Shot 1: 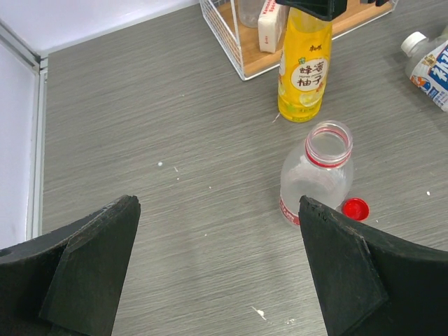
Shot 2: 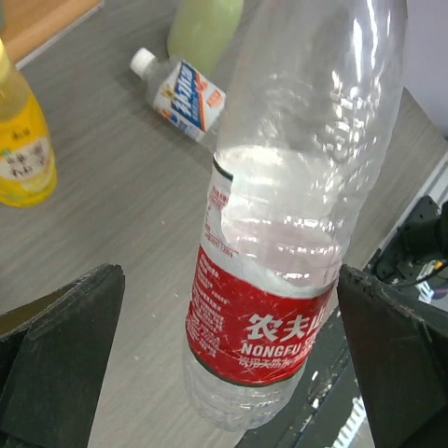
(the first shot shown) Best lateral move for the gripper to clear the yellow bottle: left.
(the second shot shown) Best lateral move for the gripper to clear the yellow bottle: right.
